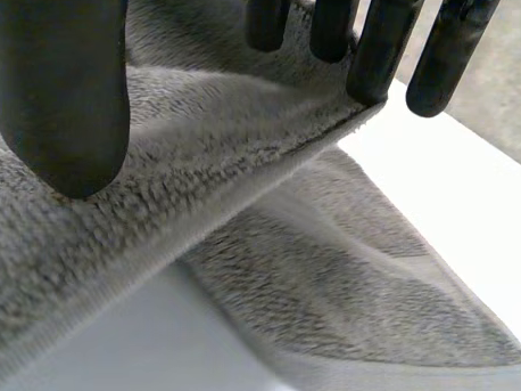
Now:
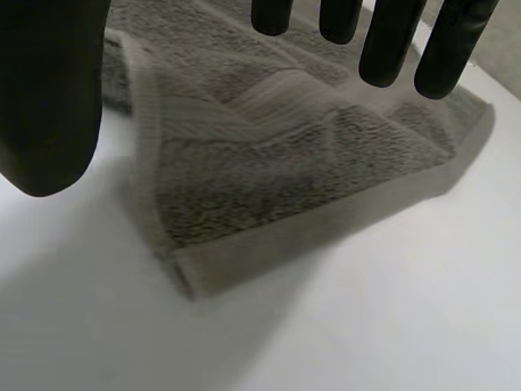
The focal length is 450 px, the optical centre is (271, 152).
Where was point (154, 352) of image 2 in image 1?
out of view
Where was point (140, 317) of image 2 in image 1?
out of view
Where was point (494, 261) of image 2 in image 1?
out of view
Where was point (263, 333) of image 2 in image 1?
out of view
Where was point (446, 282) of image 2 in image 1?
out of view
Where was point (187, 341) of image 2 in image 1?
out of view
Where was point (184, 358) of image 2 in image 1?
out of view
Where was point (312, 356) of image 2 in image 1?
out of view
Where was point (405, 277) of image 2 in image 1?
out of view
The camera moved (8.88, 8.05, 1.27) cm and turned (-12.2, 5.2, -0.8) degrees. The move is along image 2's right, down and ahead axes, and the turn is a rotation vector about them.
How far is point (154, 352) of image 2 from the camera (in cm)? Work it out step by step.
In image 1: out of view, so can't triangulate
Depth ≈ 13.4 cm
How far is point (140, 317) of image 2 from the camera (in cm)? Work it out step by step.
In image 1: out of view, so can't triangulate
Depth ≈ 13.9 cm
